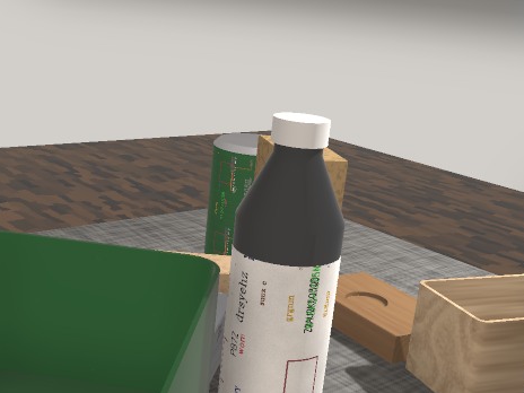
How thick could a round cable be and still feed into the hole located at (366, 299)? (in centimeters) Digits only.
3
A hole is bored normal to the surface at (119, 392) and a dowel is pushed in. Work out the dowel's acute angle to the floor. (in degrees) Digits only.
89
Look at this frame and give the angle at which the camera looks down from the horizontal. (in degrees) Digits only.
15
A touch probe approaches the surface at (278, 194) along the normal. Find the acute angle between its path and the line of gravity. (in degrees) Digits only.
65
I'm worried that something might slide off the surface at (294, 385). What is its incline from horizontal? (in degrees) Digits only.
90
